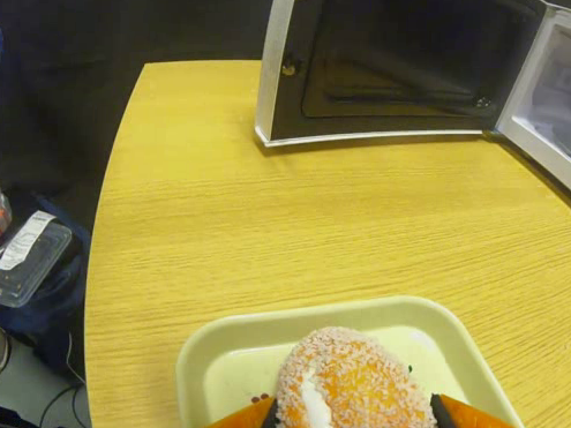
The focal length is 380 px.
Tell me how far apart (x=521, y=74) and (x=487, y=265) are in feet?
1.056

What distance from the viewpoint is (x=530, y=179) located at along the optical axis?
0.361 metres

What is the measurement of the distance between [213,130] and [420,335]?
0.921ft

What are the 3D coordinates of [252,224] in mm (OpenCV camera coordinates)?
(-23, 8, 250)

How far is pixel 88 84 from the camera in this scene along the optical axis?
0.907 m

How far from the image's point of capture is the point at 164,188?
10.76 inches

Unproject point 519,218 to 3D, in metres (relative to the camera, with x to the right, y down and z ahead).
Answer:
(0.215, 0.000, 0.290)

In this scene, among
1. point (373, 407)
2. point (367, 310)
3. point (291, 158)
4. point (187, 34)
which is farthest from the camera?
point (187, 34)

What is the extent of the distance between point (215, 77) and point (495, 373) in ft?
1.660

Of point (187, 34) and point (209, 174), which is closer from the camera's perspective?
point (209, 174)

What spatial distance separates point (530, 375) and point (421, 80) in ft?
1.025

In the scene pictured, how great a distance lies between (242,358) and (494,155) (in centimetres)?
39.5

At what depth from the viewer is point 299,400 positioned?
113mm

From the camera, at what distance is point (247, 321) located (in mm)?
170

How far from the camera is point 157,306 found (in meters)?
0.190

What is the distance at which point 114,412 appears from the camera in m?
0.137

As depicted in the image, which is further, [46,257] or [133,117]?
[46,257]

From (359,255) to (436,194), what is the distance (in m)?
0.120

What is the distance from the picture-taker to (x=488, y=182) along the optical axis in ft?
1.097

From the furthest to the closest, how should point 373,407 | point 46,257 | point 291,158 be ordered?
point 46,257 → point 291,158 → point 373,407

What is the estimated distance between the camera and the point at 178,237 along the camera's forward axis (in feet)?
0.768

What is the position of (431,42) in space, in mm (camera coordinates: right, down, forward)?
(130, -193, 299)
